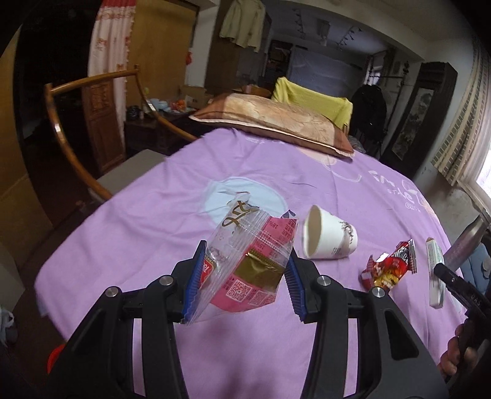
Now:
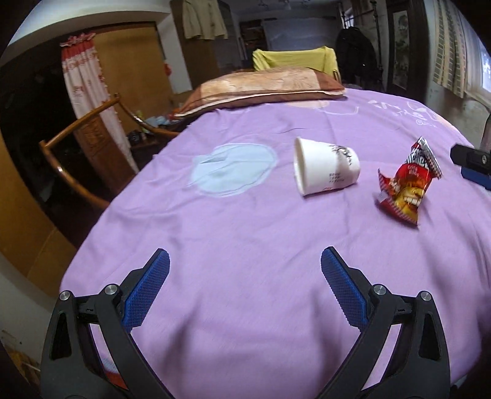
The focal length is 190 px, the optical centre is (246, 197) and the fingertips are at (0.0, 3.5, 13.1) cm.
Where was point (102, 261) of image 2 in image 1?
[100, 271]
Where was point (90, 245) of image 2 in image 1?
[83, 243]
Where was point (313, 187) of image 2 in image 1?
[318, 255]
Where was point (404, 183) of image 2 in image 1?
[385, 270]
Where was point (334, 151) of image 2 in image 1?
[342, 229]
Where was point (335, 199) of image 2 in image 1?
[330, 268]
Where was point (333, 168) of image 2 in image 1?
[338, 244]
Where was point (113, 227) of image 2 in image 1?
[113, 231]
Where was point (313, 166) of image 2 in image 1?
[325, 239]
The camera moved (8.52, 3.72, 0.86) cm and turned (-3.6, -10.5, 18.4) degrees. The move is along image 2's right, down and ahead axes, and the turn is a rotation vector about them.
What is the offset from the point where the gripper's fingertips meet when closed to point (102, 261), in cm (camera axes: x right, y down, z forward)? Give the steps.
In image 1: (100, 271)
Lens distortion: too large to triangulate
Depth ~ 19.3 cm
Right of the camera ~ -19.6 cm
Down from the camera ~ 8.8 cm
Offset = (right, down, depth) - fingertips = (-19.6, 8.8, 19.3) - (0.0, 3.5, 13.1) = (-19.6, 5.3, 6.2) cm
Between the fingers? no
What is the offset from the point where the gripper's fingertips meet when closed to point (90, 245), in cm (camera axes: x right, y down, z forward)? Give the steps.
In image 1: (83, 243)
Lens distortion: too large to triangulate
Depth ~ 21.9 cm
Right of the camera ~ -24.8 cm
Down from the camera ~ 7.7 cm
Offset = (right, down, depth) - fingertips = (-24.8, 7.7, 21.9) - (0.0, 3.5, 13.1) = (-24.8, 4.2, 8.8) cm
Between the fingers? no
